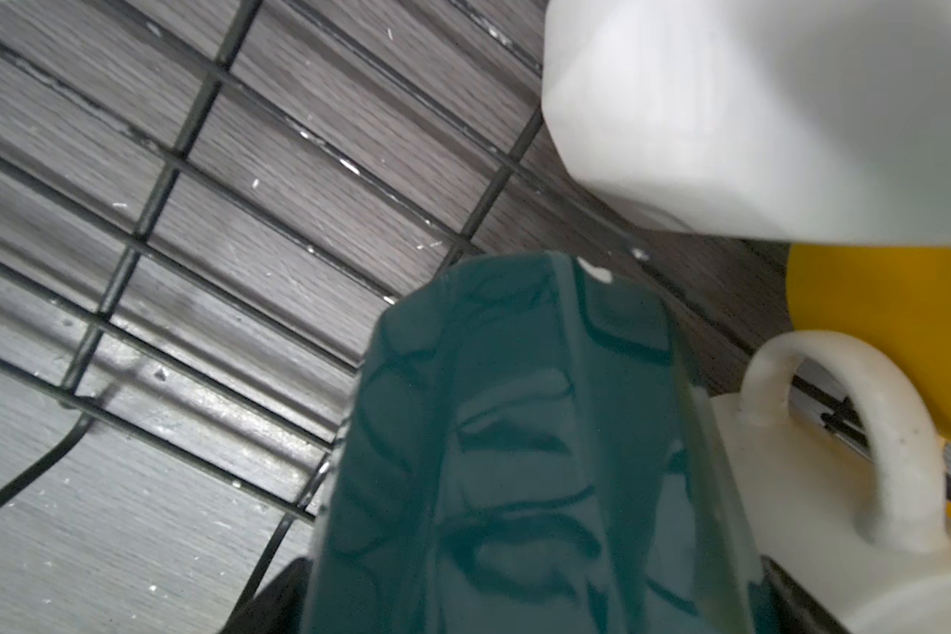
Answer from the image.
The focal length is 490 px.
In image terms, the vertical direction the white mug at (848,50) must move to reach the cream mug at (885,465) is down.
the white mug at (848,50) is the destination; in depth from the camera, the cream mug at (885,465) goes closer
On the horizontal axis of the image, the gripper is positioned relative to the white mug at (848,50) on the left.
